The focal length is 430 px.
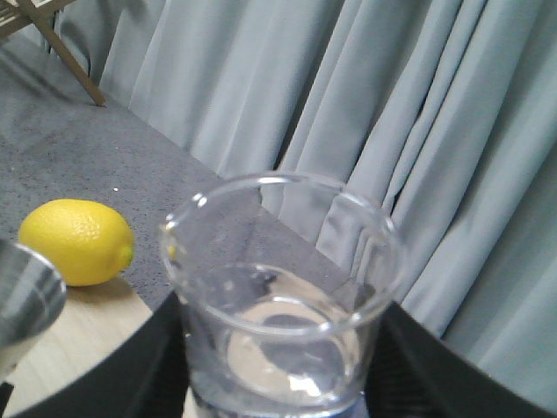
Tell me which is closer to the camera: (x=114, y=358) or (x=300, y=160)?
(x=114, y=358)

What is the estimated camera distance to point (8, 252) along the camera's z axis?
12.9cm

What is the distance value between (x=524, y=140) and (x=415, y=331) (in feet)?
1.501

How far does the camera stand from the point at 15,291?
0.125 m

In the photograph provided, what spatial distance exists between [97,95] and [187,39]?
8.02 inches

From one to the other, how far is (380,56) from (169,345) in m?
0.556

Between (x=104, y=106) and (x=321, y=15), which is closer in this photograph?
(x=321, y=15)

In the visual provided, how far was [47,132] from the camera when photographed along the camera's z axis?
62.5 cm

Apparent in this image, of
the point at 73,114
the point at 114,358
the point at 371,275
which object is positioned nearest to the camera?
the point at 114,358

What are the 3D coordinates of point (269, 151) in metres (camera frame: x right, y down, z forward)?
(-0.015, -0.090, 0.676)

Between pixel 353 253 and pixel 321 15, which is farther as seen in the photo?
pixel 321 15

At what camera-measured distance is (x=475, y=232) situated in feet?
1.643

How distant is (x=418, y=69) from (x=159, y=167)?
0.400 metres

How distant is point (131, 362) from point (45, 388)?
227 millimetres

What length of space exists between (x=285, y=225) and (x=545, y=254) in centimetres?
45.7

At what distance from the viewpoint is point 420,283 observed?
0.559 meters

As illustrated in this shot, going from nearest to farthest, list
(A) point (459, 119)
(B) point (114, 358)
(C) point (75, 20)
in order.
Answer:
1. (B) point (114, 358)
2. (A) point (459, 119)
3. (C) point (75, 20)

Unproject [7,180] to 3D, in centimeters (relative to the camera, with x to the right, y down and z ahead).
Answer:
(-29.5, -3.1, 47.5)

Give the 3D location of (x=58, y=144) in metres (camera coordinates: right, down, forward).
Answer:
(-0.306, -0.089, 0.604)

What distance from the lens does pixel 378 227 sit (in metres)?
0.111

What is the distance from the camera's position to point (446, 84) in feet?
1.637

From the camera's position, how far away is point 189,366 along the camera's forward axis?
3.98 inches

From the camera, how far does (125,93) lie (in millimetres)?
867
